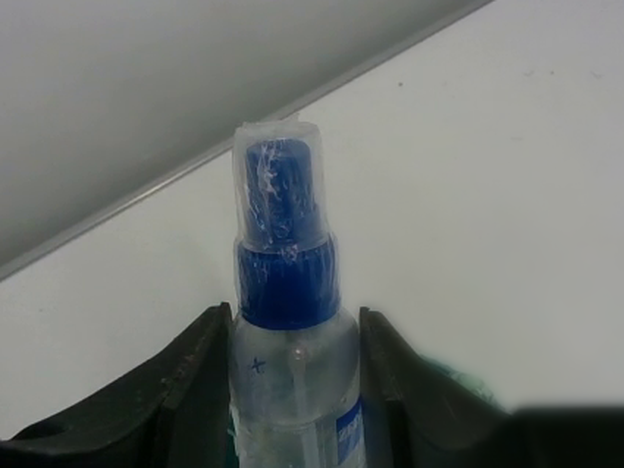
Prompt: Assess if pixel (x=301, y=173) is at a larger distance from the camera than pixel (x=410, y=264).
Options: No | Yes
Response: No

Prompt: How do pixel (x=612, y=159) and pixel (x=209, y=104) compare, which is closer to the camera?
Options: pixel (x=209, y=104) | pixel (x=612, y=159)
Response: pixel (x=612, y=159)

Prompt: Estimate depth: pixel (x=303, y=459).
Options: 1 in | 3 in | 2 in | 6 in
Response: 6 in

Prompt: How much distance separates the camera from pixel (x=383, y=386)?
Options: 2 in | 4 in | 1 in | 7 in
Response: 4 in

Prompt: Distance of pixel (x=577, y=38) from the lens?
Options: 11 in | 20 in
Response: 20 in

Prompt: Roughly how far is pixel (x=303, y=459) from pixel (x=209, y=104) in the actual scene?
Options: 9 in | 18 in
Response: 18 in

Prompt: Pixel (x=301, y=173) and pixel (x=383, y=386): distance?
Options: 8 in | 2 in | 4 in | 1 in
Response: 2 in

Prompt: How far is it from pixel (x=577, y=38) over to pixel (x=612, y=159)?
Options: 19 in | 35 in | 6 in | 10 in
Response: 6 in

